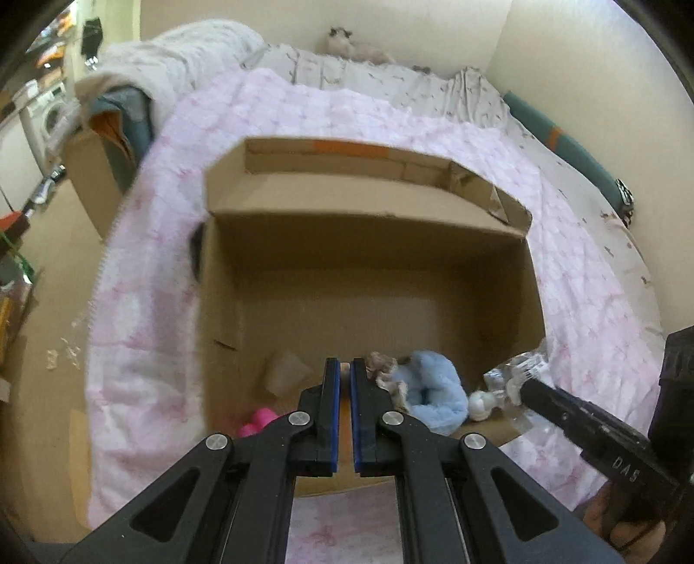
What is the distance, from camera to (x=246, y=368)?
229 millimetres

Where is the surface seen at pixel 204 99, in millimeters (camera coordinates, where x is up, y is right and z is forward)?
(406, -287, 386)

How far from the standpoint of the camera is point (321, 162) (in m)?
0.309

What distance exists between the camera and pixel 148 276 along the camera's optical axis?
0.792 ft

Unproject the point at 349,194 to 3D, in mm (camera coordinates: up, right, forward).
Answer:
(87, 5, 219)

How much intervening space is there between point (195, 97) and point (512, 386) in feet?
2.151

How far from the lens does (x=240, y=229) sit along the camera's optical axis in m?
0.177

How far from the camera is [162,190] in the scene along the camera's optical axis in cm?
28.8

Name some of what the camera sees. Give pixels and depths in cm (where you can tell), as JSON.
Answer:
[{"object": "open cardboard box", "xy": [369, 203], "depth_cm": 19.8}, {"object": "white fluffy ball", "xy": [479, 405], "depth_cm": 21.8}, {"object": "grey blanket", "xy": [195, 57]}, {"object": "blue plush", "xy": [433, 390], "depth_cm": 21.4}, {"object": "plush cat", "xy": [341, 41]}, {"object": "pink quilt", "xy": [143, 303], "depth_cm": 22.9}]

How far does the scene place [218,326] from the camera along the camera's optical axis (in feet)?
0.564

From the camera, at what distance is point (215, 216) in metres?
0.157

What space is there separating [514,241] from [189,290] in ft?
1.149

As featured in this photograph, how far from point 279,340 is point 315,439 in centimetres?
17.7

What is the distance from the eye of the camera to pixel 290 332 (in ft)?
0.812

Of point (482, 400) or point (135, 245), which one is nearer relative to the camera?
point (482, 400)

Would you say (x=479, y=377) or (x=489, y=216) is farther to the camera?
(x=479, y=377)

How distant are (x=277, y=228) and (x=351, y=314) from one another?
0.390 feet

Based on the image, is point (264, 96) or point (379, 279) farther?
point (264, 96)
